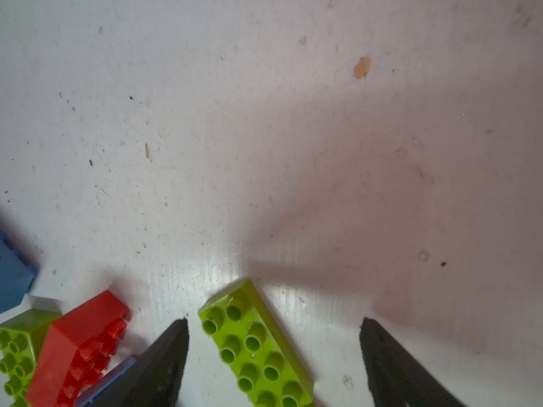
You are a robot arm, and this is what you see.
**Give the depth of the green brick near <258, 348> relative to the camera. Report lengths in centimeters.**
about 11.1 cm

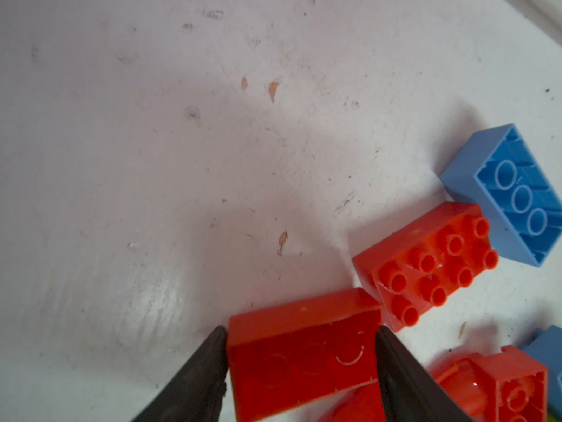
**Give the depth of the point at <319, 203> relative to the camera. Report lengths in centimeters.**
about 11.3 cm

